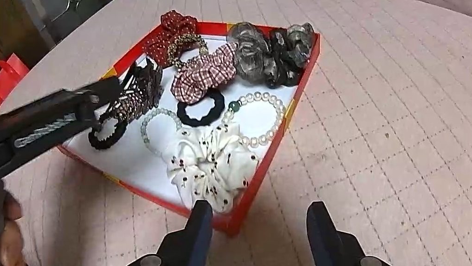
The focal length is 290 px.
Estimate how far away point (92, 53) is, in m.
0.477
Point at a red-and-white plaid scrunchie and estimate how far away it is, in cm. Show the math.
Position in the image: (205, 72)
Endpoints: (172, 94), (234, 54)
Size in pixels = √((234 − 172)² + (94 − 54)²) = 74 px
Real size ≈ 8.1 cm
Distance = focal length × real size / size in pixels = 290 × 8.1 / 74 = 31.7 cm
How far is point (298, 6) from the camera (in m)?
0.462
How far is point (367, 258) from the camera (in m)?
0.077
